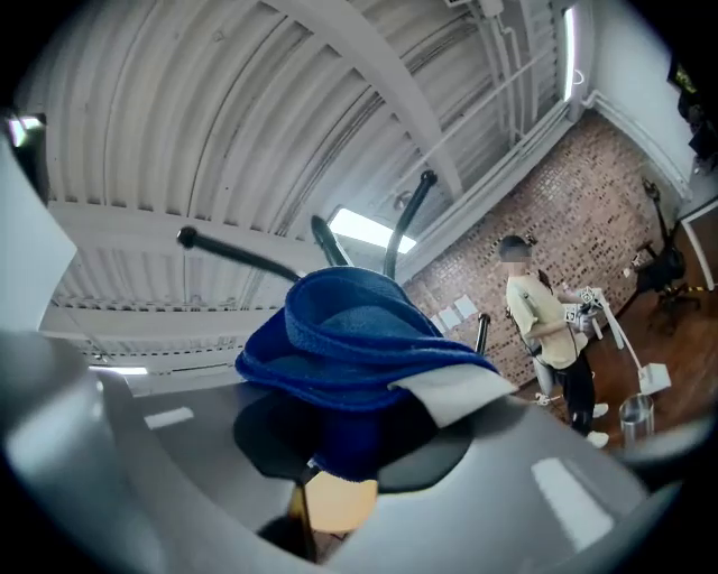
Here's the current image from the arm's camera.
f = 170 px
Q: I'd like the distance from the camera to point (480, 241). Give it in m. Number only.
A: 2.0
Q: Is point (301, 148) further away from the camera than point (452, 257)? Answer yes or no.
A: no
Q: What is the true 3D distance from point (480, 241) to point (439, 257) (m)? Number only.
A: 0.6
Q: closest to cam between point (479, 250) and point (447, 252)?
A: point (479, 250)
Q: Depth to point (439, 257), please. Give it in m. Number only.
A: 2.4
Q: How far back from the lens is point (211, 314) (m)? Number only.
A: 1.9
